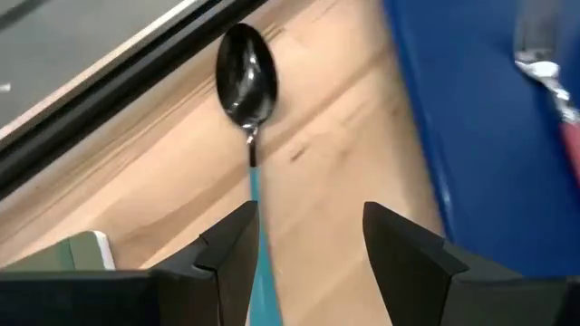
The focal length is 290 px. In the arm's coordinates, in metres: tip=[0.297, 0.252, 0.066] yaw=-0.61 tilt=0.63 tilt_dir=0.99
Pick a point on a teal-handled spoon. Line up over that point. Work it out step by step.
Teal-handled spoon: pixel (246, 86)
Where the gripper would land: (311, 229)
Error right in the picture ≈ -0.041 m
Error up in the picture ≈ 0.091 m
Picture right, in the arm's axes = (cos(yaw), sin(yaw)) = (cos(-0.61), sin(-0.61)) = (0.820, -0.573)
Picture up, in the arm's axes = (-sin(yaw), cos(yaw)) = (0.573, 0.820)
Move = error right · picture right + error up · picture up = -0.041 · (0.820, -0.573) + 0.091 · (0.573, 0.820) = (0.019, 0.098) m
Goal = tip + move = (0.297, 0.252) + (0.019, 0.098) = (0.316, 0.350) m
Distance to move = √(0.019² + 0.098²) = 0.100 m
Lined up to begin with (within 0.02 m)? 0.100 ≥ 0.02, so no
